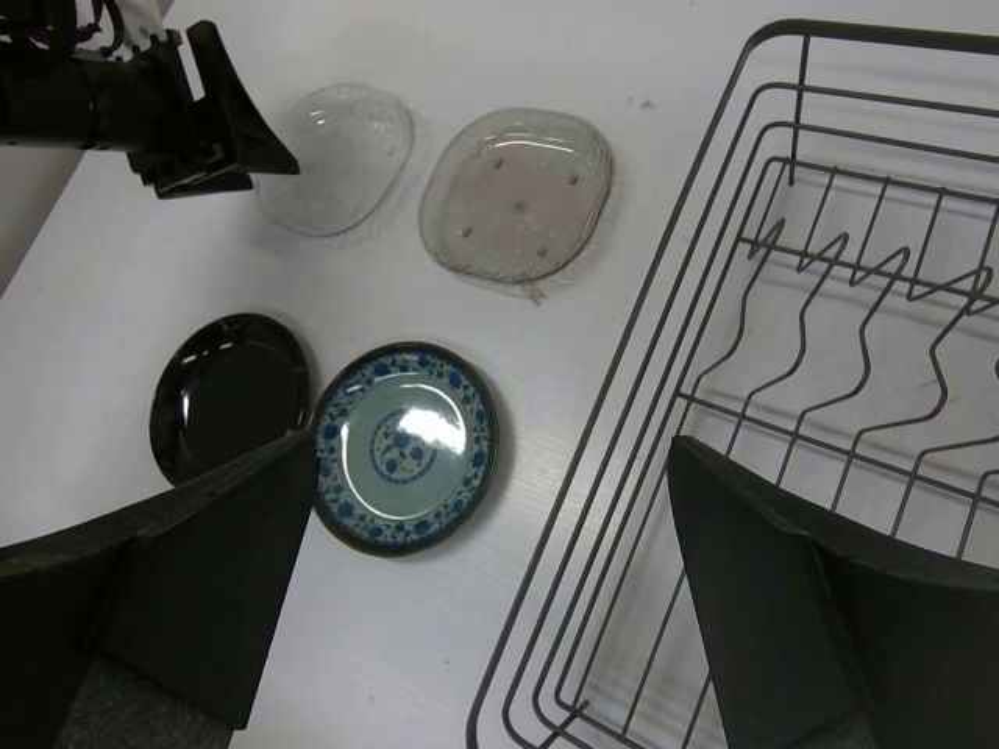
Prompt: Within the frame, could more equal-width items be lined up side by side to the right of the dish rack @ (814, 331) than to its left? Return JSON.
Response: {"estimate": "no"}

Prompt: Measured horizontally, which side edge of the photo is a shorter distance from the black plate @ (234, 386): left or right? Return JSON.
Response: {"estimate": "left"}

